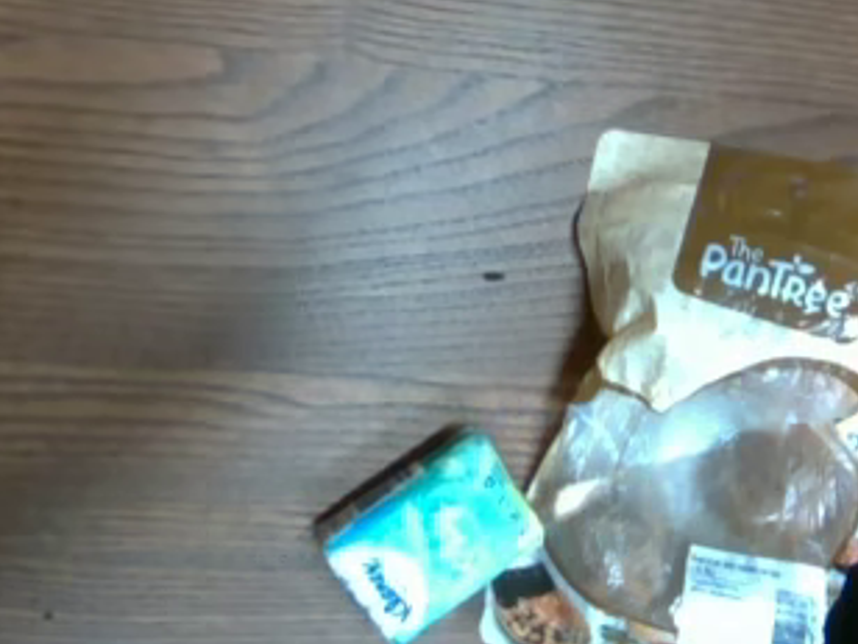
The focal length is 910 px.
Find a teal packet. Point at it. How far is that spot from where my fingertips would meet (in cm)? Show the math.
Where the fingertips would meet: pixel (381, 602), depth ≈ 9.5 cm
Teal packet: pixel (435, 525), depth ≈ 34.2 cm
Ahead = object depth - fingertip depth = 34.2 - 9.5 = 24.7 cm
Right of the fingertips ≈ 1.8 cm
Down from the fingertips ≈ 5.8 cm
Total distance = √(ahead² + right² + down²) = √(24.7² + 1.8² + 5.8²) = 25.4 cm
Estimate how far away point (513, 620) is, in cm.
37.1
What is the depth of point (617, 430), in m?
0.355
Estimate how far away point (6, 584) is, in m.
0.343
